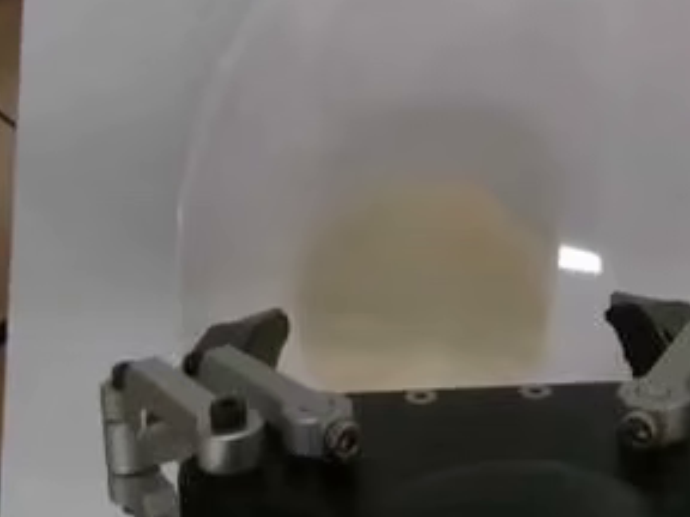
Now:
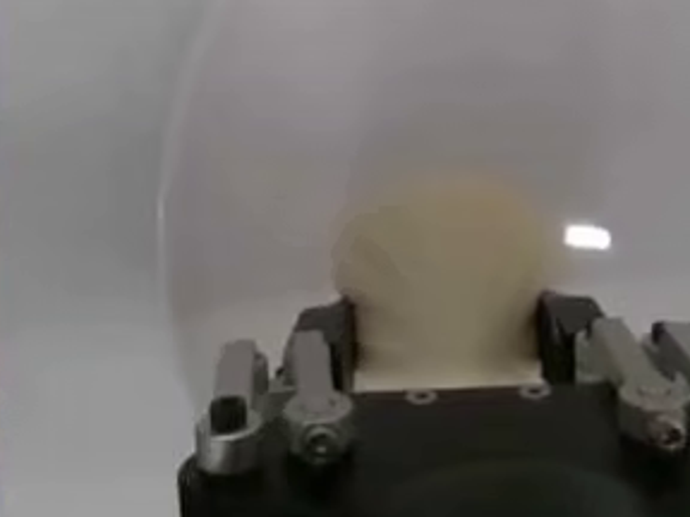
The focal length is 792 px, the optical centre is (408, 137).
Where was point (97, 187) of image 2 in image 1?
[126, 196]
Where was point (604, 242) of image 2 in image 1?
[596, 265]
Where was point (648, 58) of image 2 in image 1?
[655, 98]
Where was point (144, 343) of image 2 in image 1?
[163, 346]
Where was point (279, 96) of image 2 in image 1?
[305, 119]
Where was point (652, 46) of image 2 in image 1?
[660, 87]
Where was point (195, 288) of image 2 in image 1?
[216, 297]
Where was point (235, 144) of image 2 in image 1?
[262, 162]
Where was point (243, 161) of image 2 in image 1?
[267, 178]
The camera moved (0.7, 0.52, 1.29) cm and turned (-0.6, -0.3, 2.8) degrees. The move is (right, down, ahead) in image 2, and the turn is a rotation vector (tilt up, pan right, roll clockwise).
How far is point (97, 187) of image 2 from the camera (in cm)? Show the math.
Match in image 1: (126, 196)
Lens distortion: small
Without the rotation = (126, 196) rotated by (0.6, 0.3, -2.8) degrees = (134, 201)
Shift in x = 134 - 97 = 37 px
Pixels from centre = 134 - 408 = -274 px
Depth = (focal length * move right - pixels from centre * move ahead) / shift = (792 * 0.7 - (-274) * 1.29) / 37 = (554.4 - (-353.46)) / 37 = 907.86 / 37 = 24.5 cm
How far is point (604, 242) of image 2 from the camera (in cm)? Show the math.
Match in image 1: (596, 265)
Lens distortion: small
Without the rotation = (596, 265) rotated by (0.6, 0.3, -2.8) degrees = (606, 247)
Shift in y = 247 - 242 = 5 px, too small to triangulate
Estimated depth ≈ 25.4 cm
